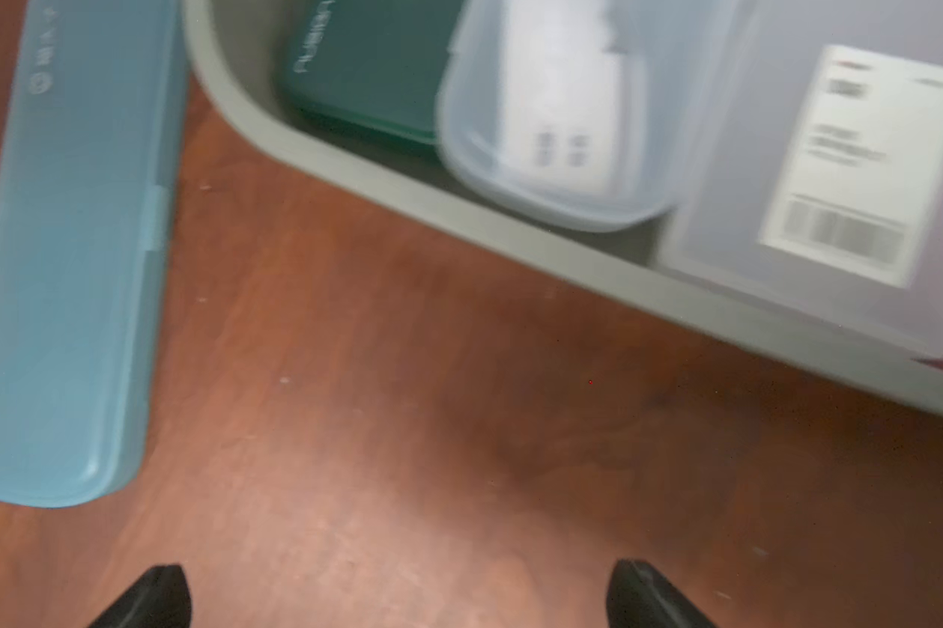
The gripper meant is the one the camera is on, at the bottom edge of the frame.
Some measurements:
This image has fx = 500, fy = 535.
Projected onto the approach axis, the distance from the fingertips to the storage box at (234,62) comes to 117 millimeters.
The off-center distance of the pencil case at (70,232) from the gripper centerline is 141 millimeters left.
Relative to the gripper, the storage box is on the left.
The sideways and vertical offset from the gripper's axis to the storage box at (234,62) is 57 millimeters left and 82 millimeters up.
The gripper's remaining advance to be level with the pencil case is 137 millimeters.
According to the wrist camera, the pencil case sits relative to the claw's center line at 22 millimeters up.
